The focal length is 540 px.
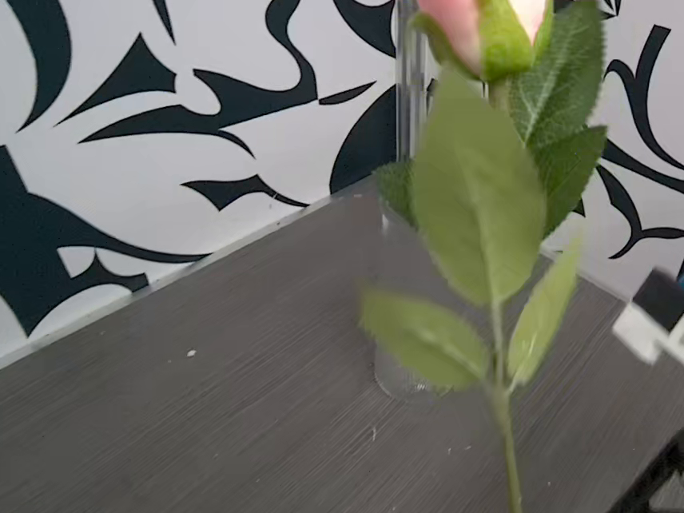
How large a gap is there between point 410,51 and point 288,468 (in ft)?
1.90

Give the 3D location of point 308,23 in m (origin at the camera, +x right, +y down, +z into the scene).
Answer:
(-0.034, -0.280, 0.725)

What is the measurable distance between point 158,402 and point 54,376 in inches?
4.16

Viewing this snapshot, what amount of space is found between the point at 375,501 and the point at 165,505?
0.17 metres

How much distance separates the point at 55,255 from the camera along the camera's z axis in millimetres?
657

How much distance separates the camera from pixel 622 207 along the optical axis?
63.4 centimetres

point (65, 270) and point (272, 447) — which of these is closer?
point (272, 447)

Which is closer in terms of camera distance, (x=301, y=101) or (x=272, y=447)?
(x=272, y=447)

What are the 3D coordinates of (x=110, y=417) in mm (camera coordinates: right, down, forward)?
(-199, 138, 572)

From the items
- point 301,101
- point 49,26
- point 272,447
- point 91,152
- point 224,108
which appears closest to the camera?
point 272,447

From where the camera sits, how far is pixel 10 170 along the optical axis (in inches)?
23.57

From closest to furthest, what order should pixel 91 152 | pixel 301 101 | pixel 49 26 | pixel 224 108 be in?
pixel 49 26 < pixel 91 152 < pixel 224 108 < pixel 301 101

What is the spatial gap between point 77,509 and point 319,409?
0.20 m

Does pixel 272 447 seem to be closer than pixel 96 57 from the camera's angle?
Yes

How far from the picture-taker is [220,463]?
522mm

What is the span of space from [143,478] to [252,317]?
0.19 m

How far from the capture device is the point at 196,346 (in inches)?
24.81

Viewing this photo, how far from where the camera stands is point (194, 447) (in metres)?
0.54

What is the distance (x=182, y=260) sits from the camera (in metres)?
0.75

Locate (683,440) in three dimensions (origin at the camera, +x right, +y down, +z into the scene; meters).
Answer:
(0.175, 0.091, 0.242)

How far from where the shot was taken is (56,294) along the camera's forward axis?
0.68 m

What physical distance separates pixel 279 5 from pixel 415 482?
53.5cm

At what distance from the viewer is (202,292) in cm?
69.3
